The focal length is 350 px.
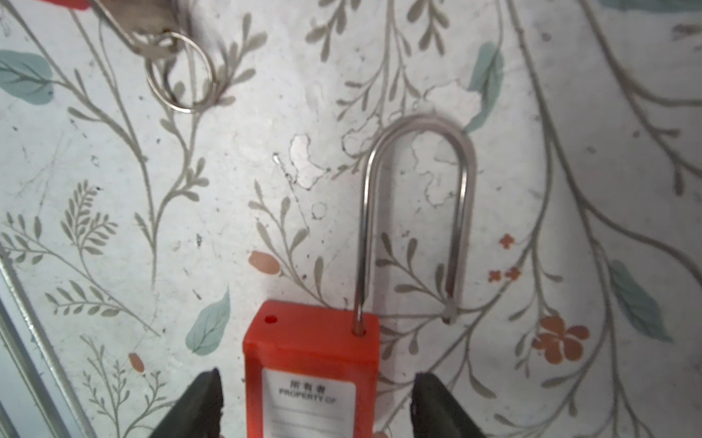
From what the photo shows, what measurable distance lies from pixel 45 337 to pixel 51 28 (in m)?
0.112

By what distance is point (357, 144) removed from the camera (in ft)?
0.318

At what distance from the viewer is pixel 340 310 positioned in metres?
0.114

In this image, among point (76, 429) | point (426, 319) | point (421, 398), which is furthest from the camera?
point (76, 429)

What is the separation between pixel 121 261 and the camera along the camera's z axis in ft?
0.386

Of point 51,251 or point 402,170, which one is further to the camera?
point 51,251

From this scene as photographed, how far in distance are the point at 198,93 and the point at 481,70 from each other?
0.077 m

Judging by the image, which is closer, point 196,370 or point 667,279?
point 667,279

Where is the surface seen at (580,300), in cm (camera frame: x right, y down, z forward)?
(6.4, 2.1, 10.7)

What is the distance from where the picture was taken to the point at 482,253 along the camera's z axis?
105 millimetres

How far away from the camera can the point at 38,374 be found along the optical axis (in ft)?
0.466

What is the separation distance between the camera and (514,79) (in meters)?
0.089

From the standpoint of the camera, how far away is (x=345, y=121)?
9.5 cm

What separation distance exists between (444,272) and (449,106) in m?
0.045

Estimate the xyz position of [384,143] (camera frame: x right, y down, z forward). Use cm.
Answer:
(0.9, -2.0, 9.6)

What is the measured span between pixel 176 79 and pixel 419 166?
2.91 inches

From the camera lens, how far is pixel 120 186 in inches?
4.25

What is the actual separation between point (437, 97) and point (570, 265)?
0.189 ft

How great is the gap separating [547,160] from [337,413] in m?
0.086

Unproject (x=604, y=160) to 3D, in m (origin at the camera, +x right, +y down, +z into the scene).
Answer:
(0.063, -0.014, 0.094)

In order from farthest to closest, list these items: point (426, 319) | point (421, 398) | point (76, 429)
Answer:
point (76, 429) → point (426, 319) → point (421, 398)

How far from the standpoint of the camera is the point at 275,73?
9.2 cm

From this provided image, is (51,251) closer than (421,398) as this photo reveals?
No
